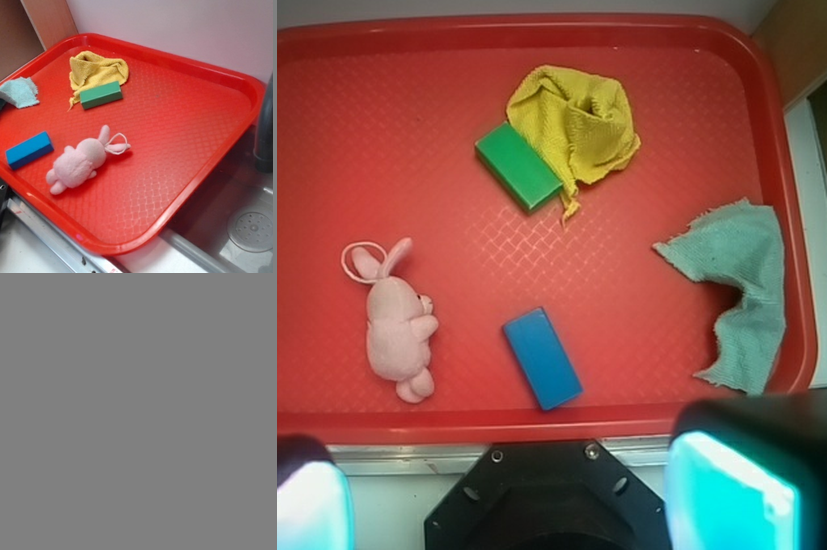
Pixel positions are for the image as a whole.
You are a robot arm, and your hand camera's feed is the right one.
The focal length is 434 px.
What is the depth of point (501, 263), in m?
0.29
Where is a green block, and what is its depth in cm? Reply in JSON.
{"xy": [519, 166], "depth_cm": 28.9}
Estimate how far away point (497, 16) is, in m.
0.31
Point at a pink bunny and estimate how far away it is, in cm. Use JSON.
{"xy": [397, 323], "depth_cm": 25.8}
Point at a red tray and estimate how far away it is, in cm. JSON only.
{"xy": [309, 114], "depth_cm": 30.4}
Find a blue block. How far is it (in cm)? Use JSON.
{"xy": [542, 357], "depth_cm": 27.7}
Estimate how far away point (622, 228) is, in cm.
29.9
